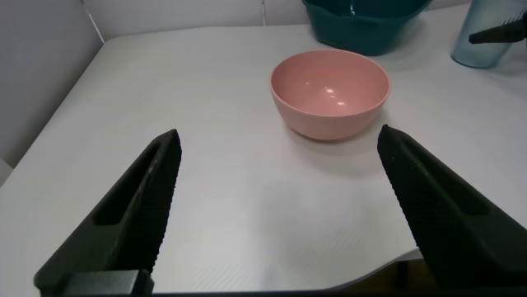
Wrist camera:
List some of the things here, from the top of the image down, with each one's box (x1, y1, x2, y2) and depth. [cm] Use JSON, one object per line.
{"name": "teal plastic bowl", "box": [302, 0, 431, 56], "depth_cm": 45.8}
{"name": "clear plastic cup", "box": [451, 0, 527, 68], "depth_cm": 41.2}
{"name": "pink bowl", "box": [270, 50, 390, 140], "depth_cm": 42.3}

